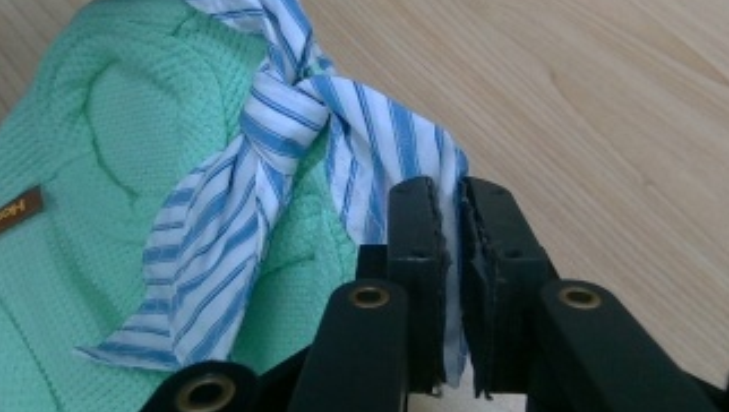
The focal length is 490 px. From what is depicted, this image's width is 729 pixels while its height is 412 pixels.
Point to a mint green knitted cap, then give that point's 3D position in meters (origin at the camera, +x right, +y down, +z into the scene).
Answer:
(62, 198), at (-0.092, -0.003, 0.158)

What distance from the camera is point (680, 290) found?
15.4 cm

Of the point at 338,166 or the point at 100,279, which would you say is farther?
the point at 100,279

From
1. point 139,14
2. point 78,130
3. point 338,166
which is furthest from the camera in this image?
point 78,130

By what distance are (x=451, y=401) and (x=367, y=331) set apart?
9.6 centimetres

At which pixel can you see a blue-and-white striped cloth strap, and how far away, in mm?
(266,130), 101 mm

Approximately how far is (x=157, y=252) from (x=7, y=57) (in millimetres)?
139

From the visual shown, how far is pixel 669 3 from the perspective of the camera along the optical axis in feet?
0.656

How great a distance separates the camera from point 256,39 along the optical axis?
0.402 ft

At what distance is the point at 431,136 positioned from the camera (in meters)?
0.095

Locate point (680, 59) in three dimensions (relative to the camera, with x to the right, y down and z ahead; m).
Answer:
(0.129, -0.060, 0.189)

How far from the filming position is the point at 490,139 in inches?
7.06

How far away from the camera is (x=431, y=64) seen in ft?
0.636

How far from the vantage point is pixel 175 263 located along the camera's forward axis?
0.396 feet

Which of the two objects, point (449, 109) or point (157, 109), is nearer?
point (157, 109)

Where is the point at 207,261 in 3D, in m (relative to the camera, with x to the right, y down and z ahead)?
(-0.035, 0.012, 0.113)

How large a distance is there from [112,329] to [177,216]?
1.61 inches

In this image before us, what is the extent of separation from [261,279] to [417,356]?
0.057m

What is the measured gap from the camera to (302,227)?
11.4cm
